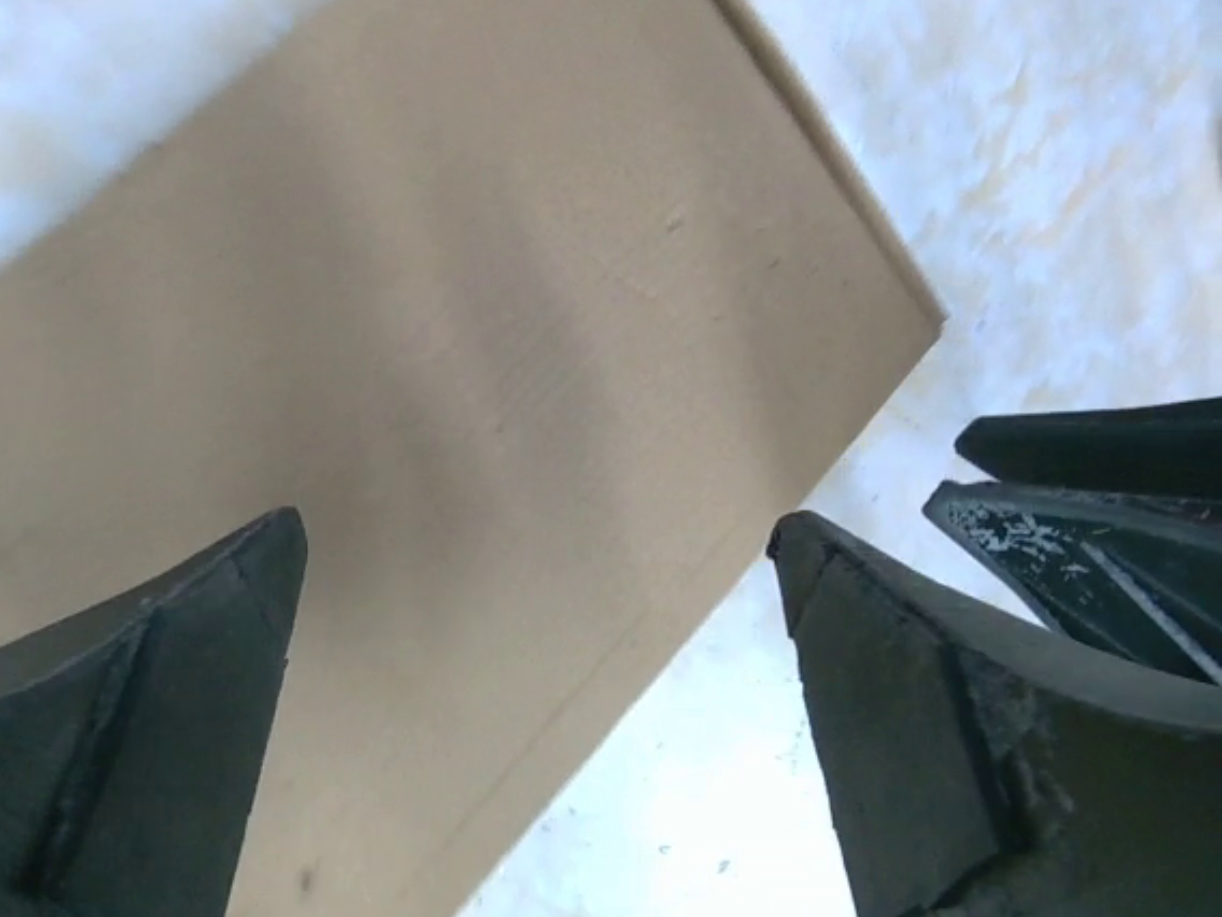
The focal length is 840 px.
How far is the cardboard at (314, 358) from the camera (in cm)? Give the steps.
Real size: about 17.5 cm
Opposite edges: (147, 152), (610, 724)
Size in the image = sqrt((610 - 147)^2 + (724 - 152)^2) = 736 px
Distance from the camera = focal length * real size / size in the image = 840 * 17.5 / 736 = 20.0 cm
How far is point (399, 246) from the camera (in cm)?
19.4
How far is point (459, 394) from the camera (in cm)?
20.1
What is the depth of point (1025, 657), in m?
0.084
